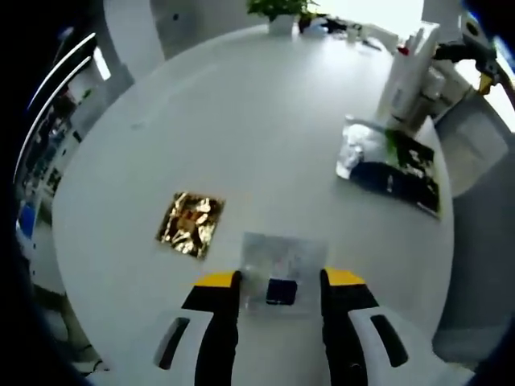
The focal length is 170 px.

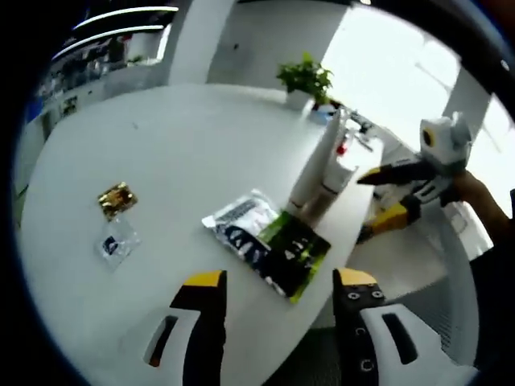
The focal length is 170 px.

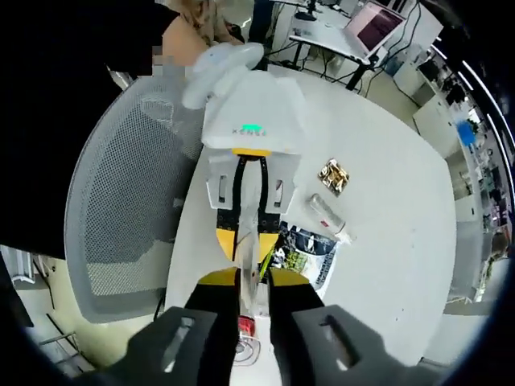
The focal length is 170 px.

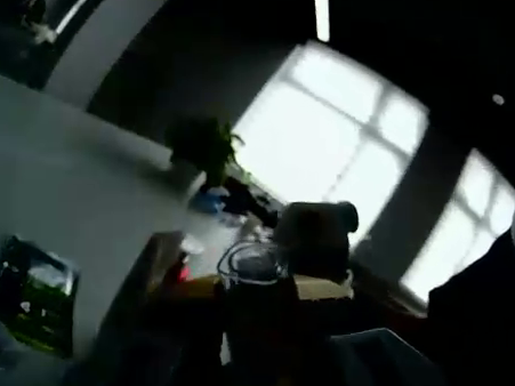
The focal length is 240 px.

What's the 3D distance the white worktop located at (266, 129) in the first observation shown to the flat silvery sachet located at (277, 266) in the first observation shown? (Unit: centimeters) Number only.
16.5
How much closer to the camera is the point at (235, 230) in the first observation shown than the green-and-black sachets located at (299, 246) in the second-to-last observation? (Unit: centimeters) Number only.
12.9
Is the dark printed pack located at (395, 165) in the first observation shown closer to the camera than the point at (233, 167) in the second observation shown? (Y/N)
Y
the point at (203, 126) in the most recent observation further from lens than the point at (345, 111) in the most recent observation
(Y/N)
N
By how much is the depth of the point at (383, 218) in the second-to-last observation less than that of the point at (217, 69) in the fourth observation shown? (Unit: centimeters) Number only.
211.9
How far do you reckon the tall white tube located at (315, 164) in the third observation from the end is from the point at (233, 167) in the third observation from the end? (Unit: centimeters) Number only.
17.9
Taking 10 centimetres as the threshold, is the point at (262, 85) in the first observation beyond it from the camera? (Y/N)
Y
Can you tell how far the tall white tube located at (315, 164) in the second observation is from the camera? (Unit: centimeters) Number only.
20.5
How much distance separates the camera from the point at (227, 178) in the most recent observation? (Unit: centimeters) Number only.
122.3
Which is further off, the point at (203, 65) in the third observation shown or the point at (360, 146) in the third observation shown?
point at (360, 146) in the third observation shown
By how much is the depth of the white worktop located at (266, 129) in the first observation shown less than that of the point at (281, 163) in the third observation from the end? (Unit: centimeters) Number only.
18.6
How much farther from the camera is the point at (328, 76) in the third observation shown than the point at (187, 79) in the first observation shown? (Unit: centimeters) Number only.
123.1
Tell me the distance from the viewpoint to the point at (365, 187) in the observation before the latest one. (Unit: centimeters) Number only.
33.5
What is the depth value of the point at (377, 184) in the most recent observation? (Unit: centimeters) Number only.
218.1
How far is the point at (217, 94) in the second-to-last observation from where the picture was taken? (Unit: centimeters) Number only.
8.3
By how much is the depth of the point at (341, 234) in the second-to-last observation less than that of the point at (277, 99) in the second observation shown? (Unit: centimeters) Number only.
76.1
